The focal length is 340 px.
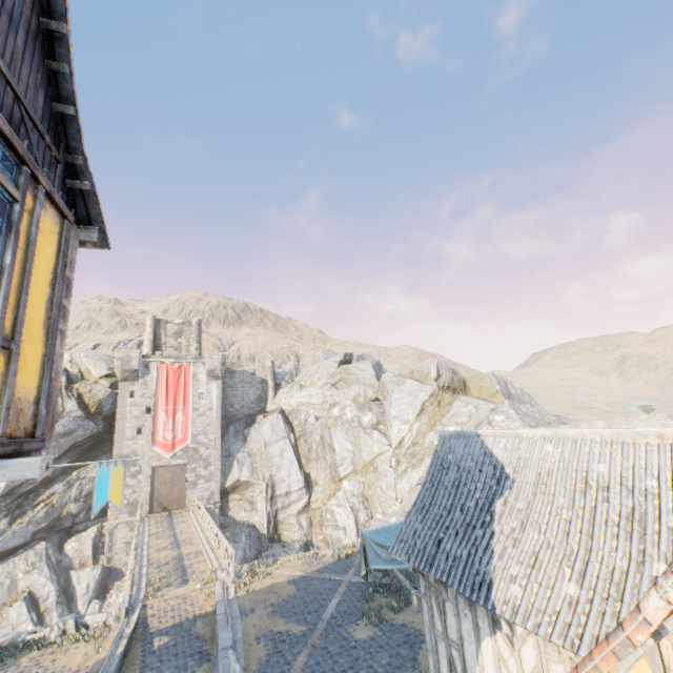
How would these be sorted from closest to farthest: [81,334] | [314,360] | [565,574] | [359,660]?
[565,574]
[359,660]
[314,360]
[81,334]

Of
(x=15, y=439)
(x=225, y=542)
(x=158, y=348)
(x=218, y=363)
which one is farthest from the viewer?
(x=158, y=348)

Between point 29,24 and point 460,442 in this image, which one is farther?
point 460,442

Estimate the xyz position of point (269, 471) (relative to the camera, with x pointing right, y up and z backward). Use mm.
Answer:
(-6803, -13766, -34281)

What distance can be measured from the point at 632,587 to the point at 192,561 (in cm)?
2000

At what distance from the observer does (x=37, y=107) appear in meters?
3.93

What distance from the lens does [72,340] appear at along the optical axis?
73.9m

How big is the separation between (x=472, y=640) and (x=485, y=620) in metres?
0.70

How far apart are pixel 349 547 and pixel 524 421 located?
50.3 feet

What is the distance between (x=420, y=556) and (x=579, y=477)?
13.6 feet

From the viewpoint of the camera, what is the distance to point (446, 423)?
100ft

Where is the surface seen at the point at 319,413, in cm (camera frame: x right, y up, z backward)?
(-197, -878, -3822)

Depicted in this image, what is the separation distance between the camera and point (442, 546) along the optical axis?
318 inches

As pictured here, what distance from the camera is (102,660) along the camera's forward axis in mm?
10680

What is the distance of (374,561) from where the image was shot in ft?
37.0

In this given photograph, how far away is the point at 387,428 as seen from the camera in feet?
106

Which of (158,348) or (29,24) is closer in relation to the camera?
(29,24)

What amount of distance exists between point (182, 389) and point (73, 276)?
31.4 meters

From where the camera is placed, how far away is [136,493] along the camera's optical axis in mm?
29625

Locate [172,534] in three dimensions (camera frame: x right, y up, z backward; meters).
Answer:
(-11.37, -13.78, -23.39)

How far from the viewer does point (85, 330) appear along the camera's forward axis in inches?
3068

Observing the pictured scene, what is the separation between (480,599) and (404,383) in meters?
28.6

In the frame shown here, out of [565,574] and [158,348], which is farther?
[158,348]
